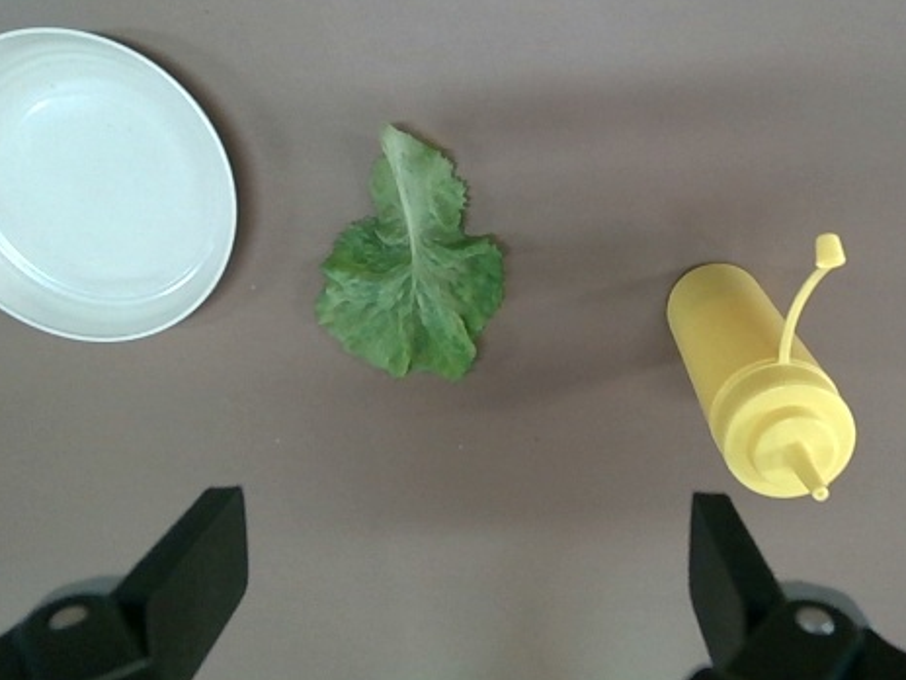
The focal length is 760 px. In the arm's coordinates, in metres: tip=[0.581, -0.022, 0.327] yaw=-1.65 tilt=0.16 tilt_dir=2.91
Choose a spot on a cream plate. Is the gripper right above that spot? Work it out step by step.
Cream plate: pixel (77, 188)
Where the gripper would land: (516, 188)
Error right in the image ≈ -0.284 m
Error up in the image ≈ 0.003 m
Image right, in the arm's axes = (cos(yaw), sin(yaw)) = (cos(-1.65), sin(-1.65)) = (-0.079, -0.997)
Image up, in the arm's axes = (-sin(yaw), cos(yaw)) = (0.997, -0.079)
Move = error right · image right + error up · image up = -0.284 · (-0.079, -0.997) + 0.003 · (0.997, -0.079) = (0.025, 0.283) m
New position = tip + move = (0.581, -0.022) + (0.025, 0.283) = (0.606, 0.261) m
Distance to move = √(0.025² + 0.283²) = 0.284 m
Lined up (within 0.02 m)? 0.284 ≥ 0.02, so no
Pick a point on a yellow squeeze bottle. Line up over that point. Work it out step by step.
Yellow squeeze bottle: pixel (780, 419)
Where the gripper would land: (516, 188)
Error right in the image ≈ 0.122 m
Error up in the image ≈ -0.069 m
Image right, in the arm's axes = (cos(yaw), sin(yaw)) = (cos(-1.65), sin(-1.65)) = (-0.079, -0.997)
Image up, in the arm's axes = (-sin(yaw), cos(yaw)) = (0.997, -0.079)
Move = error right · image right + error up · image up = 0.122 · (-0.079, -0.997) + (-0.069) · (0.997, -0.079) = (-0.078, -0.116) m
New position = tip + move = (0.581, -0.022) + (-0.078, -0.116) = (0.503, -0.138) m
Distance to move = √((-0.078)² + (-0.116)²) = 0.140 m
Lined up already (within 0.02 m)? 0.140 ≥ 0.02, so no
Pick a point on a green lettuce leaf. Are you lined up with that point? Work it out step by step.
Green lettuce leaf: pixel (411, 296)
Where the gripper would land: (516, 188)
Error right in the image ≈ -0.069 m
Error up in the image ≈ -0.068 m
Image right, in the arm's axes = (cos(yaw), sin(yaw)) = (cos(-1.65), sin(-1.65)) = (-0.079, -0.997)
Image up, in the arm's axes = (-sin(yaw), cos(yaw)) = (0.997, -0.079)
Move = error right · image right + error up · image up = -0.069 · (-0.079, -0.997) + (-0.068) · (0.997, -0.079) = (-0.062, 0.074) m
New position = tip + move = (0.581, -0.022) + (-0.062, 0.074) = (0.519, 0.052) m
Distance to move = √((-0.062)² + 0.074²) = 0.097 m
Lined up (within 0.02 m)? 0.097 ≥ 0.02, so no
